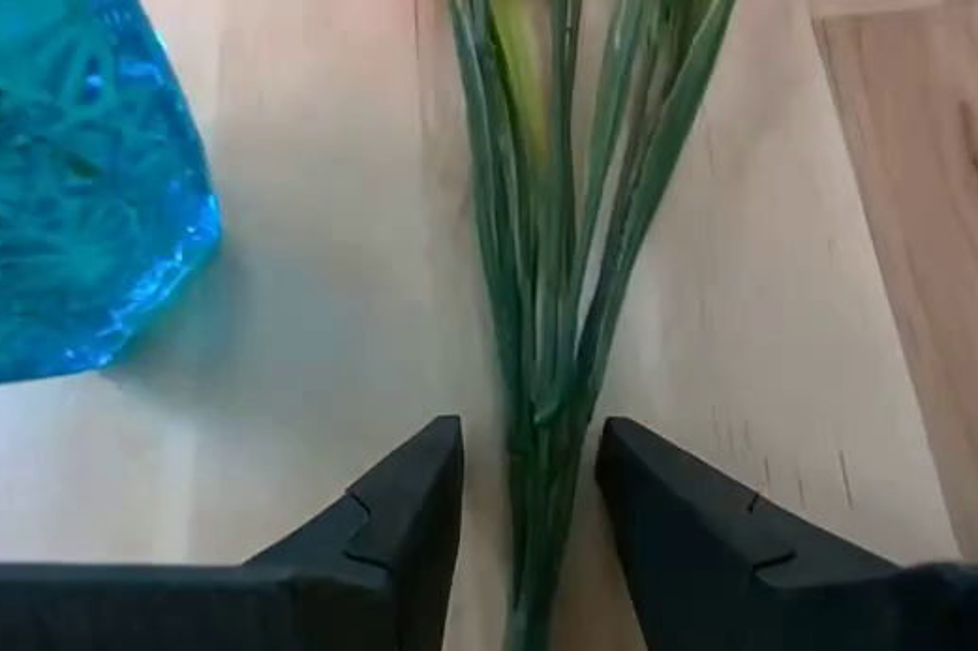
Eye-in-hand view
Sweeping your gaze from the left side of the picture, which of the green stems located at (537, 282) or the blue vase located at (12, 188) would you notice earlier?
the blue vase
A robot must accept the correct claim about distance to the camera. Which does it accept: the blue vase located at (12, 188) is nearer or the green stems located at (537, 282) is nearer?
the blue vase is nearer
If this photo were printed and then turned round through a full circle, which side would the blue vase located at (12, 188) be on, left or right?
left
